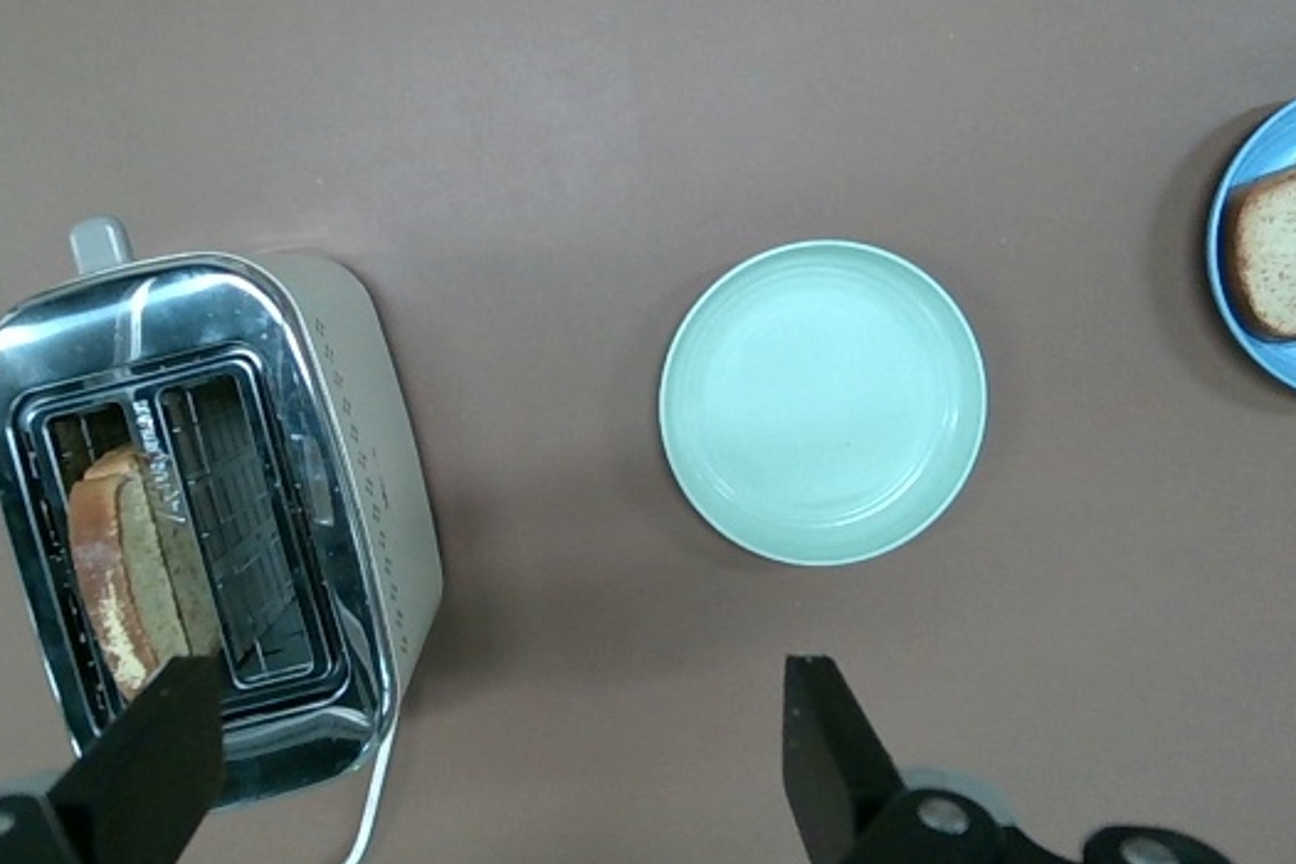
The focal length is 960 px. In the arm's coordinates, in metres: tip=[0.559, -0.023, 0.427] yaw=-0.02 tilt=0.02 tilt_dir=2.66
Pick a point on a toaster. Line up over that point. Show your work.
Toaster: at (243, 371)
Going straight down, the gripper lands at: (560, 358)
Offset right in the picture ≈ -0.134 m
Offset up in the picture ≈ 0.019 m
Picture right, in the arm's axes = (cos(yaw), sin(yaw)) = (cos(-0.02), sin(-0.02)) = (1.000, -0.020)
Picture up, in the arm's axes = (-sin(yaw), cos(yaw)) = (0.020, 1.000)
Move = offset right × picture right + offset up × picture up = -0.134 × (1.000, -0.020) + 0.019 × (0.020, 1.000) = (-0.134, 0.022) m
Goal = tip + move = (0.559, -0.023) + (-0.134, 0.022) = (0.425, -0.001) m
Length of the move = √((-0.134)² + 0.022²) = 0.136 m
Lined up before moving (within 0.02 m)? 0.136 ≥ 0.02, so no
